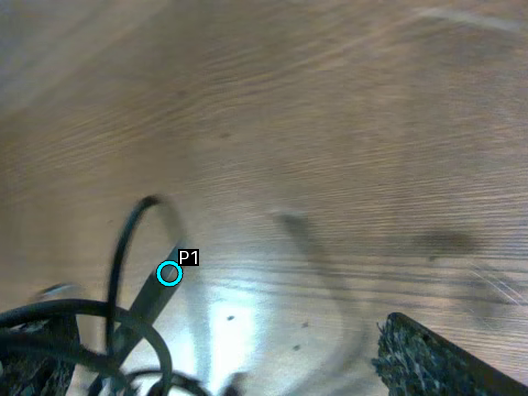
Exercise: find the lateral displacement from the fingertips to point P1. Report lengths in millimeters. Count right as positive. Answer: -73
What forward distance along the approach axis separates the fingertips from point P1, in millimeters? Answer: 253
